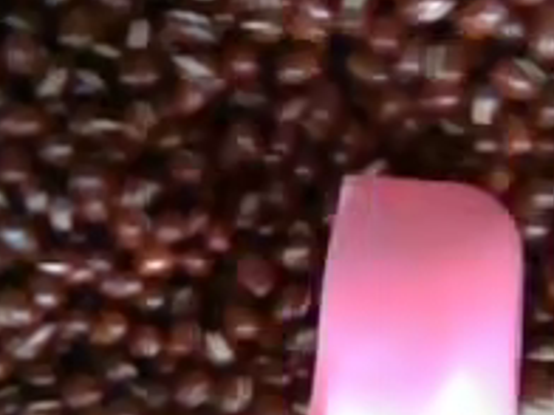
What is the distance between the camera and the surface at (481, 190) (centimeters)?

13.8 centimeters

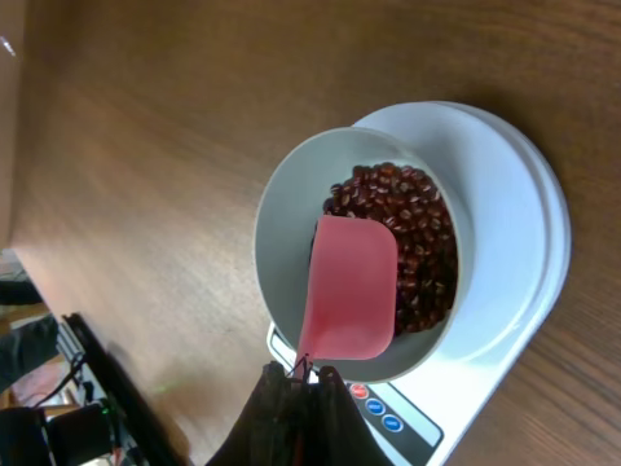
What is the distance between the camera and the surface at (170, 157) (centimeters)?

44.5 centimeters

